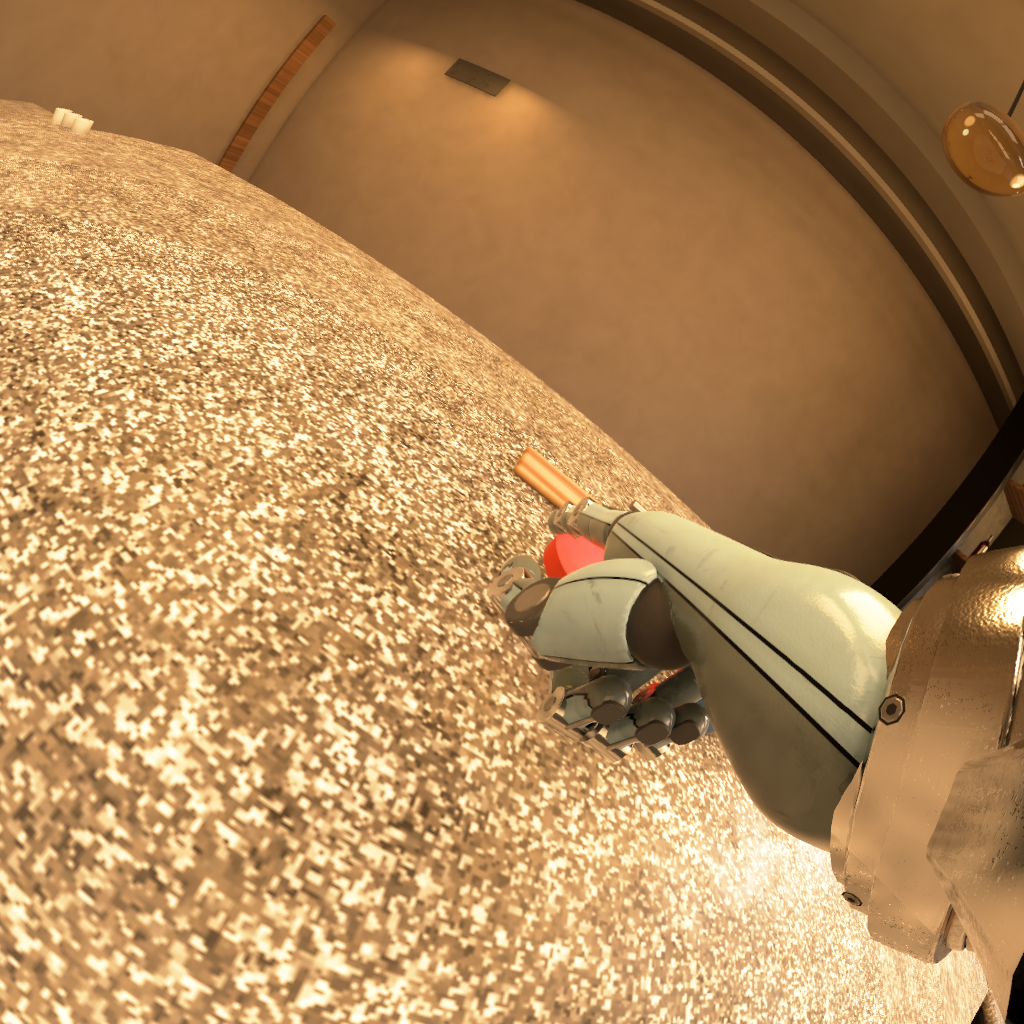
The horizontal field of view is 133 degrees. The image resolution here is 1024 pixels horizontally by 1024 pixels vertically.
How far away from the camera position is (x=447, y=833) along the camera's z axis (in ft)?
0.49

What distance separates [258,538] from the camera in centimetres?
20.3

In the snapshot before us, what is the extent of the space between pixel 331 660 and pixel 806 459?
13.997 ft

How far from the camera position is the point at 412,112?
2777mm

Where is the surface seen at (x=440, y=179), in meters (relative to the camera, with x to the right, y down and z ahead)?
(-0.617, -2.871, 3.033)

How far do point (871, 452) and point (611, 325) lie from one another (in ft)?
9.12

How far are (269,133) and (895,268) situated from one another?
6232 mm

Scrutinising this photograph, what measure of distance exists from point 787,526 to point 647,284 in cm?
255.4

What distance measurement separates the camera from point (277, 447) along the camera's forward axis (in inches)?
10.36

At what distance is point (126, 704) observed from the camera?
103 millimetres

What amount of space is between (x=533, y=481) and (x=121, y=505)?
400 mm

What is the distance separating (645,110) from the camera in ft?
8.18

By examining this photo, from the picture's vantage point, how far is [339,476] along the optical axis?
0.941ft

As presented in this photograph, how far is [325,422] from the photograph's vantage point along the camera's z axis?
32.3cm

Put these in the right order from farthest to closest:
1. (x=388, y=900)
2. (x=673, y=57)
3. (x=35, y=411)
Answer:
(x=673, y=57) → (x=35, y=411) → (x=388, y=900)

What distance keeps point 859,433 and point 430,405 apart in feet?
14.15

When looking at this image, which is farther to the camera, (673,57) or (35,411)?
(673,57)

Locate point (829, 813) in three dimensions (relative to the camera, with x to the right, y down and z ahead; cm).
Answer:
(4.4, 4.2, 4.0)

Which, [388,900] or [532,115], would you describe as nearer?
[388,900]

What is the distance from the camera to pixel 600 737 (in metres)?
0.14

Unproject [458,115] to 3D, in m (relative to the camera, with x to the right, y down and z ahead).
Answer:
(-0.469, -3.473, 2.754)

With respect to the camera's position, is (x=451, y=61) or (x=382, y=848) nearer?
(x=382, y=848)

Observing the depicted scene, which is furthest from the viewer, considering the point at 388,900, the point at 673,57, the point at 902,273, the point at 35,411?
the point at 902,273
